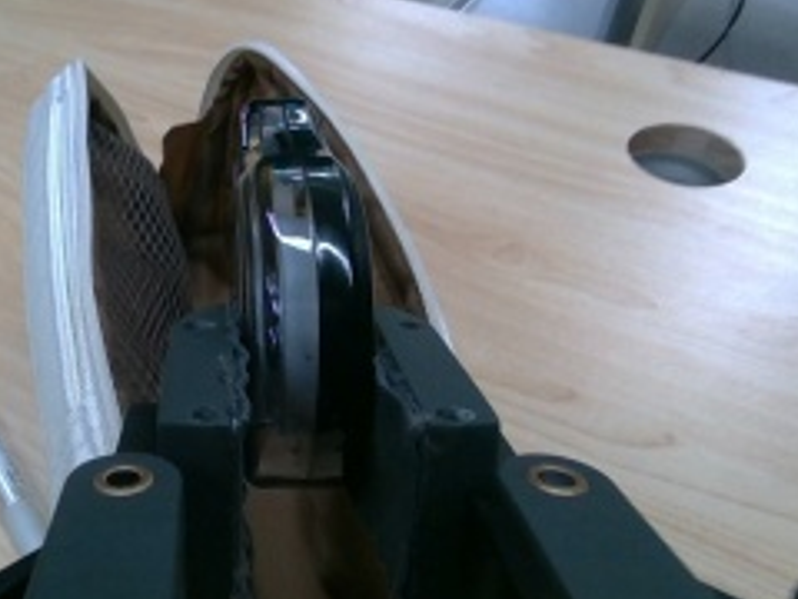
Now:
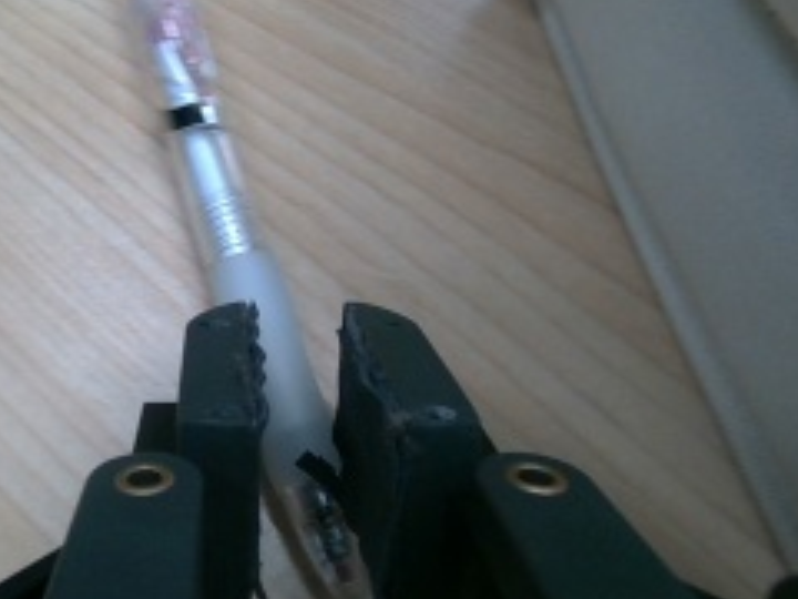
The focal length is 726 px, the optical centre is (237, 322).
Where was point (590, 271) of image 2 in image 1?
hidden
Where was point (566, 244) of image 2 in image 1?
hidden
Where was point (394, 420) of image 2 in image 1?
on the gripper
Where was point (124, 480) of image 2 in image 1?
on the gripper
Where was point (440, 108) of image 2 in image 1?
hidden
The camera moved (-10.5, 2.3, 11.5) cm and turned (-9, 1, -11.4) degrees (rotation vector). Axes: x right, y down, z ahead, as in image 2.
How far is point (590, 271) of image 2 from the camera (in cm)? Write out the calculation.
Match in image 1: hidden, so can't triangulate
Depth by eye ≈ 13.2 cm
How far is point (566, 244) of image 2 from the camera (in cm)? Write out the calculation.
Match in image 1: hidden, so can't triangulate
Depth by eye ≈ 13.5 cm
